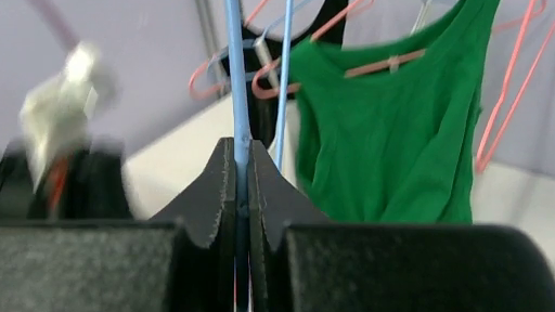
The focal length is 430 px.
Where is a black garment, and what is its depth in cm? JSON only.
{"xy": [260, 111], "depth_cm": 57.5}
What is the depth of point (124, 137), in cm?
103.8
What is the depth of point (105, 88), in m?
0.296
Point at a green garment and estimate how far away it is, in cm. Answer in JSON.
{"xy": [384, 155], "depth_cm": 57.7}
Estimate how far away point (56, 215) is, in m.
0.283
